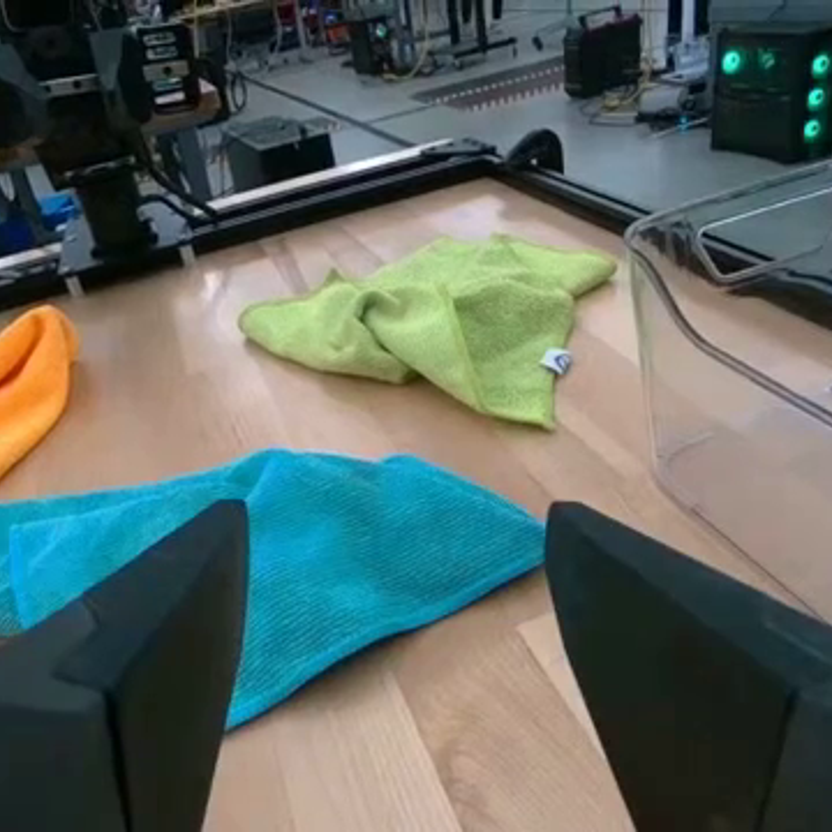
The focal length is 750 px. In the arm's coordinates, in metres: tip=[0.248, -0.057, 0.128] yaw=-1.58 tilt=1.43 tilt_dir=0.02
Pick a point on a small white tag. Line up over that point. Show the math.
Small white tag: at (555, 359)
Spot straight below the gripper: below the image
Gap right in the image ≈ 0.085 m
Gap up in the image ≈ 0.297 m
Image right, in the arm's axes = (cos(yaw), sin(yaw)) = (cos(-1.58), sin(-1.58)) = (-0.009, -1.000)
Image up, in the arm's axes = (-sin(yaw), cos(yaw)) = (1.000, -0.009)
Move = gap right × image right + gap up × image up = 0.085 × (-0.009, -1.000) + 0.297 × (1.000, -0.009) = (0.296, -0.088) m
Target = tip + move = (0.248, -0.057) + (0.296, -0.088) = (0.544, -0.145) m
Length of the move = √(0.296² + (-0.088)²) = 0.309 m
Lined up to begin with (within 0.02 m)? 0.309 ≥ 0.02, so no
